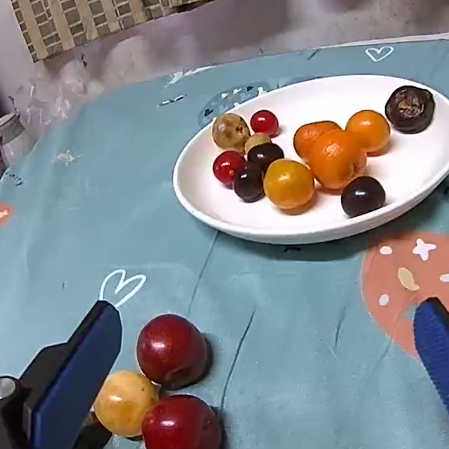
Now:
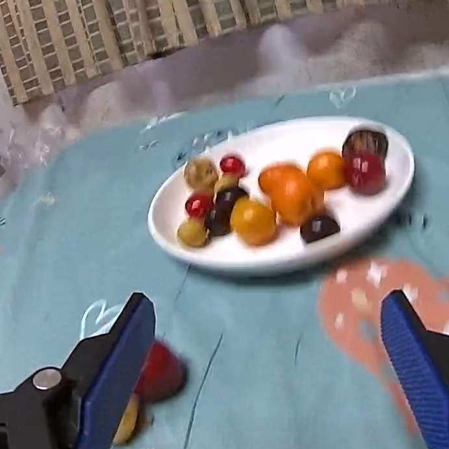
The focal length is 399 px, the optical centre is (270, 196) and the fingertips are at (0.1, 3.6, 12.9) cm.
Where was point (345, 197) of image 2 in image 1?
[389, 162]
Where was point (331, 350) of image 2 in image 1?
[375, 333]
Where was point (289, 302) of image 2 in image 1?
[329, 276]
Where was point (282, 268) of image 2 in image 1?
[321, 238]
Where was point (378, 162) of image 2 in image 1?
[425, 125]
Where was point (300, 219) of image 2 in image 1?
[340, 185]
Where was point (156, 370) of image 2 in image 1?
[178, 351]
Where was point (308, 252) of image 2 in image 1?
[349, 221]
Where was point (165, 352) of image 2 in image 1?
[188, 329]
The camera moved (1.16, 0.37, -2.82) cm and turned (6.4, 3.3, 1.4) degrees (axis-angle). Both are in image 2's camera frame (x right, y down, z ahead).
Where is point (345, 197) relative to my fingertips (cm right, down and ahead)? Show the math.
Match in image 1: (389, 162)
Lens distortion: too large to triangulate
Estimated depth ≈ 36.3 cm
Right of the camera = (x - centre x) · depth / focal length = (345 - 270) · 36.3 / 399 = 6.8 cm
Down from the camera = (y - centre y) · depth / focal length = (197 - 196) · 36.3 / 399 = 0.1 cm
From the fingertips = (right, down, depth) - fingertips = (6.8, 0.1, 36.3) - (0.1, 3.6, 12.9) = (6.7, -3.5, 23.4) cm
Between the fingers? no
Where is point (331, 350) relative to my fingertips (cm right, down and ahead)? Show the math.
Match in image 1: (375, 333)
Lens distortion: large, but it mostly cancels out here
Without the rotation = (375, 333) rotated by (-6.4, -3.3, -1.4) degrees = (359, 380)
Shift in y = 380 - 350 = 30 px
Pixels from centre = 380 - 196 = 184 px
Depth = (focal length · move down - pixels from centre · move ahead) / shift = (399 · 0.37 - 184 · (-2.82)) / 30 = (147.63 - (-518.88)) / 30 = 666.51 / 30 = 22.2 cm
Right of the camera ≈ 3.6 cm
Down from the camera ≈ 9.1 cm
From the fingertips = (right, down, depth) - fingertips = (3.6, 9.1, 22.2) - (0.1, 3.6, 12.9) = (3.5, 5.5, 9.3) cm
Between the fingers? no
